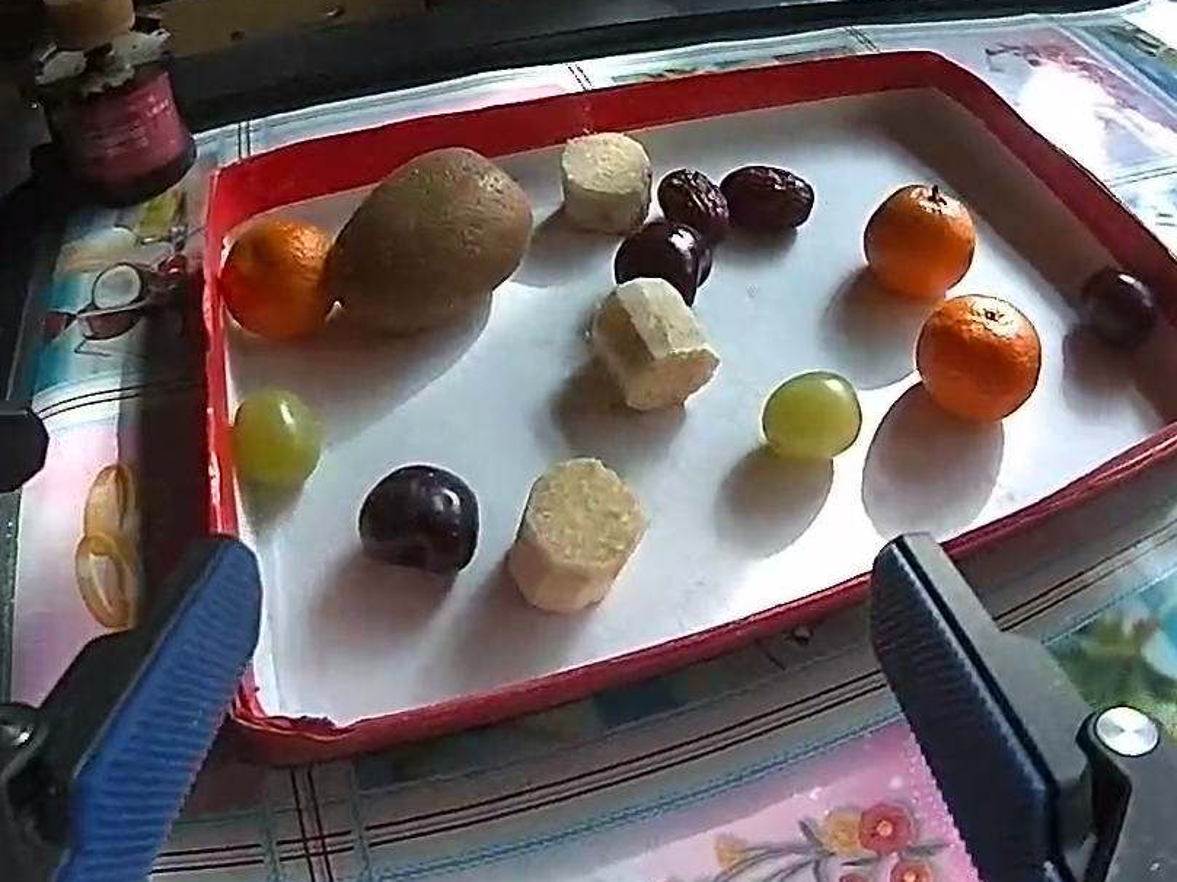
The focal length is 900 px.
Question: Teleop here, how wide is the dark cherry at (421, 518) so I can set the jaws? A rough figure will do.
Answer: 3 centimeters

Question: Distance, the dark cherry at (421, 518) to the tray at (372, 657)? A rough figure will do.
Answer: 4 centimeters

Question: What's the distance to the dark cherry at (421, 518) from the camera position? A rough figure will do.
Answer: 19 centimeters

